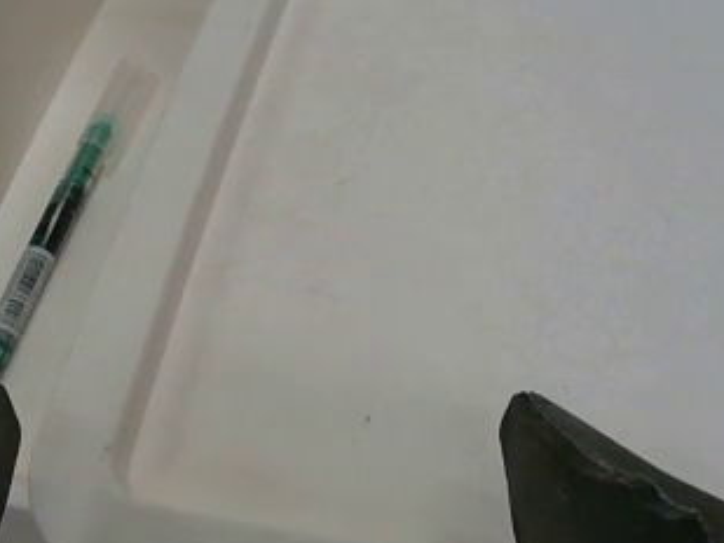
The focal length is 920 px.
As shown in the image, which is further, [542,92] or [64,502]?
[542,92]

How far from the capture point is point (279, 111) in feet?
0.71

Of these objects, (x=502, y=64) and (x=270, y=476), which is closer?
(x=270, y=476)

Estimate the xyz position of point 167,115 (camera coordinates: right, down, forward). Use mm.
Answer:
(-44, -35, 208)

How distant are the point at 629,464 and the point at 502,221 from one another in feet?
0.30

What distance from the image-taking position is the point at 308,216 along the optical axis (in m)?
0.20

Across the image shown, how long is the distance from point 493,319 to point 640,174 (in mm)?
49

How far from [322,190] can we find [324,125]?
0.062 ft

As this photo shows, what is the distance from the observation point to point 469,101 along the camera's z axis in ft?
0.71

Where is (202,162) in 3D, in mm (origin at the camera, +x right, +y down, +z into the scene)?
(-35, -24, 199)

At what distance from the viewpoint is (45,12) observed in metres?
0.32

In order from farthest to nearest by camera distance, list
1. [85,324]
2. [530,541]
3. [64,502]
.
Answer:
[85,324]
[64,502]
[530,541]

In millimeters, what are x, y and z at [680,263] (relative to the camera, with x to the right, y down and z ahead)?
(65, -2, 192)

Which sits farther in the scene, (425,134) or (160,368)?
(425,134)

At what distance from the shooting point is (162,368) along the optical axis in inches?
7.08

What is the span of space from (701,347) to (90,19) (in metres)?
0.26

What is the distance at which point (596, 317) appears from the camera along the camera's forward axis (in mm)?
186

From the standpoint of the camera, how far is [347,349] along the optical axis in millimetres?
182

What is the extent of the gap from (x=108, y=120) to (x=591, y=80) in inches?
6.89

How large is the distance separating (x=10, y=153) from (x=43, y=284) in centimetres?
5.5

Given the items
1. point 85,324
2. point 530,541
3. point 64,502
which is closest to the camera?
point 530,541

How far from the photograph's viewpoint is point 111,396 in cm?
16.8

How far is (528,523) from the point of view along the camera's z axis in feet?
0.45
